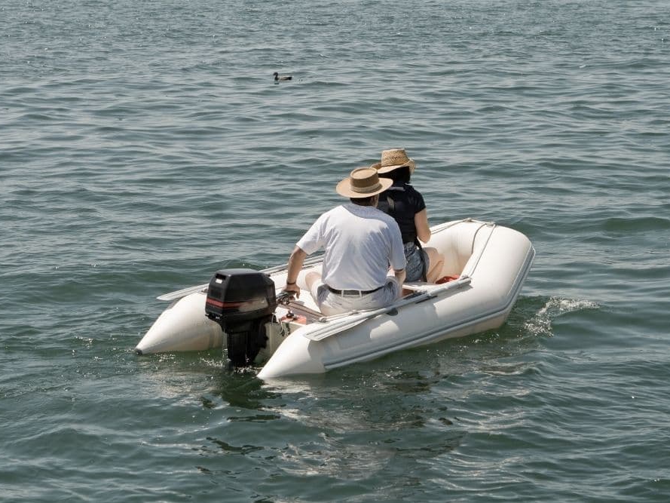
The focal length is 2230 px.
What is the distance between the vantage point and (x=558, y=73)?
43481mm

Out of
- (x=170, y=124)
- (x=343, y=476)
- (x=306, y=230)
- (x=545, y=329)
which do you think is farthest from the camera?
(x=170, y=124)

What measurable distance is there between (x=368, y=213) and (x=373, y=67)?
94.0ft

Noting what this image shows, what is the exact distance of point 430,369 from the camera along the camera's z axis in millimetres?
16450

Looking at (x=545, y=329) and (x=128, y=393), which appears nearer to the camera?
(x=128, y=393)

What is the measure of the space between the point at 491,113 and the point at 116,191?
1115cm

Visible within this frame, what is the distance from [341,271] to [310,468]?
2.98 metres

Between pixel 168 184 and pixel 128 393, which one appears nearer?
pixel 128 393

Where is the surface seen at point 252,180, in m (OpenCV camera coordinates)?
(-1.07, -0.92, 28.99)

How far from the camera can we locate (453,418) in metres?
14.9

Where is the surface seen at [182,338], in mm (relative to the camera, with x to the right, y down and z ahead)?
(-1130, 646, 16505)

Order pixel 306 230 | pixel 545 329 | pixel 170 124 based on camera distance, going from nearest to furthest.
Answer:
pixel 545 329
pixel 306 230
pixel 170 124

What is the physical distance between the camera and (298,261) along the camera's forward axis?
1649 cm

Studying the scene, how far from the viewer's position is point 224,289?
15426mm

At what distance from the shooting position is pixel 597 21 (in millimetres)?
56252

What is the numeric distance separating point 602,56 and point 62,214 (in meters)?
23.2

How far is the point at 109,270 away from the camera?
21385 mm

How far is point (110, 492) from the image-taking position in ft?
41.6

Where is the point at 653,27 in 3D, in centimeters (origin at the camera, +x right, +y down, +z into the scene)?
(773, -544, 5428)

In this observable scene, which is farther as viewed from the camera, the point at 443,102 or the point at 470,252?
the point at 443,102

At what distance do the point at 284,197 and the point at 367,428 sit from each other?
43.1 feet

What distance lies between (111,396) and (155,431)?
99cm

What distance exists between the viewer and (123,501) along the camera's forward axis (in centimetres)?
1251
